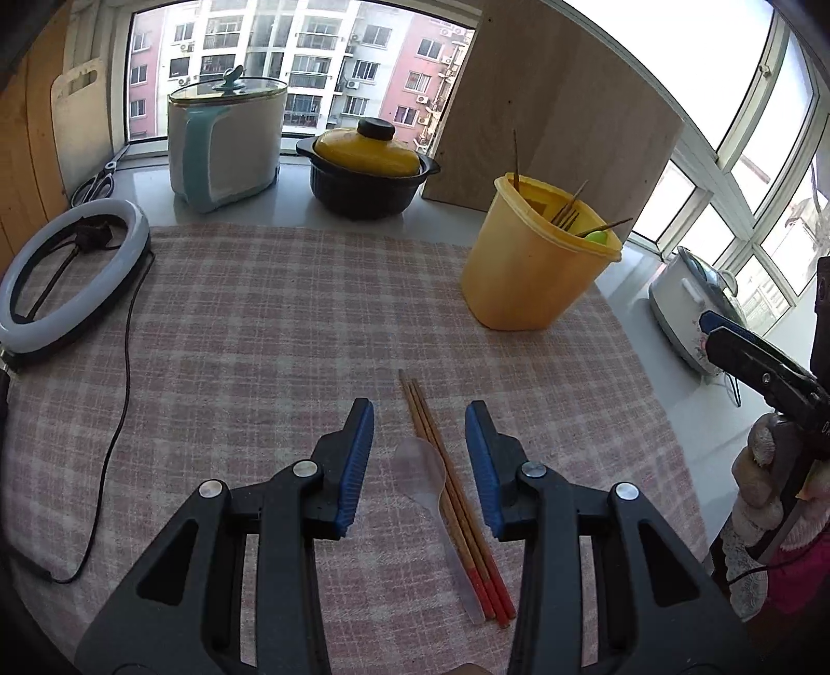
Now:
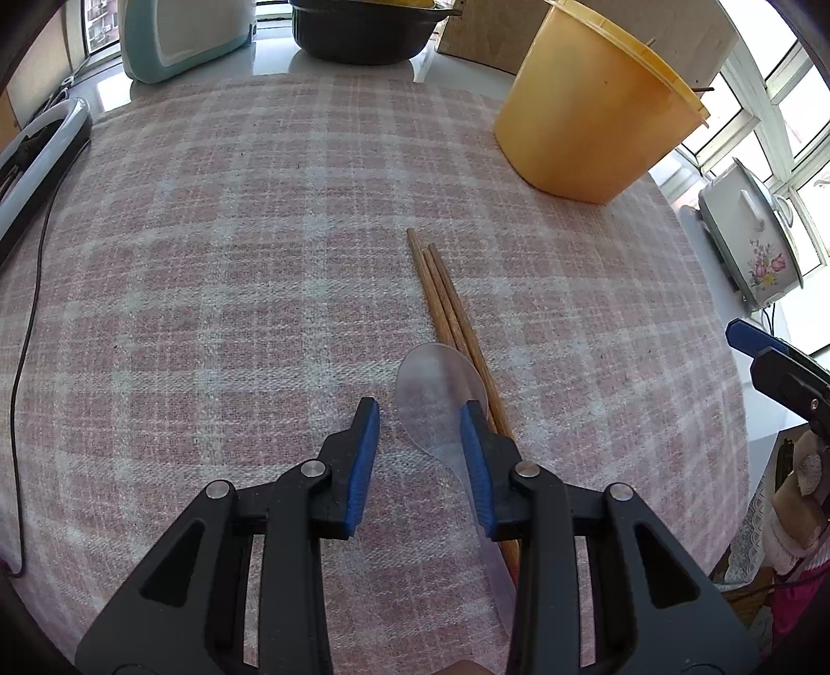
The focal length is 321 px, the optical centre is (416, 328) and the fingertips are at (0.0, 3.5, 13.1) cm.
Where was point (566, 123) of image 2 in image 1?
[506, 285]
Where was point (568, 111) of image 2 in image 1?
[507, 277]
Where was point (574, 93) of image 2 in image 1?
[510, 265]
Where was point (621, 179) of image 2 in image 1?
[553, 313]
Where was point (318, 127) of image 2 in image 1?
[338, 288]
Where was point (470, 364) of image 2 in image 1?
[437, 451]
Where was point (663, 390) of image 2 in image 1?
[586, 461]
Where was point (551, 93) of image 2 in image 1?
[496, 263]
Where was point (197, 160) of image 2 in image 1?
[256, 305]
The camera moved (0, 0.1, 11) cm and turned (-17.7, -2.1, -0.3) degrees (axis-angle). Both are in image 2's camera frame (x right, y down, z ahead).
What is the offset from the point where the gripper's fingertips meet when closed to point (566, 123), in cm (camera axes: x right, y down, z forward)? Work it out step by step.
Same point in image 1: (506, 285)
Lens distortion: too large to triangulate
Estimated depth ≈ 15.9 cm
Right of the camera ≈ 9.6 cm
Down from the camera ≈ -13.2 cm
From the fingertips = (right, down, depth) - fingertips = (9.6, -13.2, 15.9) - (0.0, 3.5, 13.1) = (9.6, -16.7, 2.8) cm
Is that point where the fingertips would close? no
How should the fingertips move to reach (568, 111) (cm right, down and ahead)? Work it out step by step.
Same point in image 1: (507, 277)
Lens distortion: too large to triangulate
Estimated depth ≈ 15.2 cm
Right of the camera ≈ 9.6 cm
Down from the camera ≈ -13.8 cm
From the fingertips = (right, down, depth) - fingertips = (9.6, -13.8, 15.2) - (0.0, 3.5, 13.1) = (9.6, -17.3, 2.1) cm
Is that point where the fingertips would close? no
